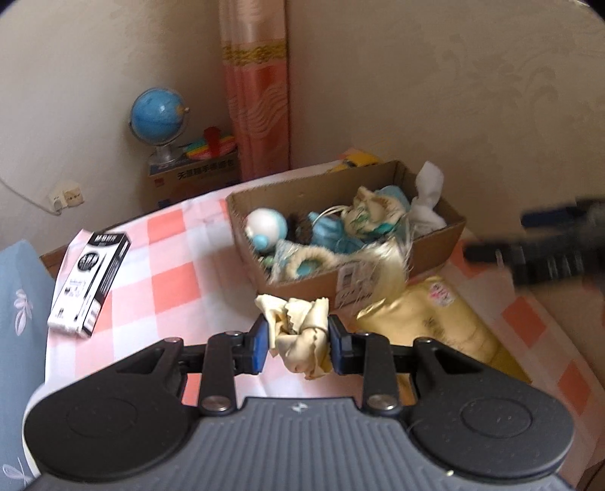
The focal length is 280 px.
Operator: Tell me the distance between the camera and the spot at pixel (215, 71).
Robot: 914 millimetres
Operator: Work out how much farther the spot at pixel (256, 95) lies from the camera than the spot at pixel (368, 380) does.
Robot: 609 millimetres
Operator: Next: the spot at pixel (289, 282) or the spot at pixel (153, 285), which is closer to the camera?
Robot: the spot at pixel (289, 282)
Operator: Give me the range from the camera to the spot at pixel (226, 238).
Robot: 342 millimetres
